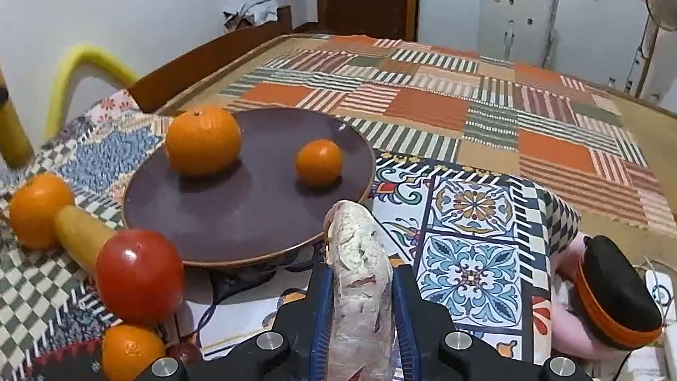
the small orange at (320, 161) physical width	0.032 metres.
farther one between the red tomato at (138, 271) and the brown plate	The brown plate.
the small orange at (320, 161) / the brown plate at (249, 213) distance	0.061 metres.
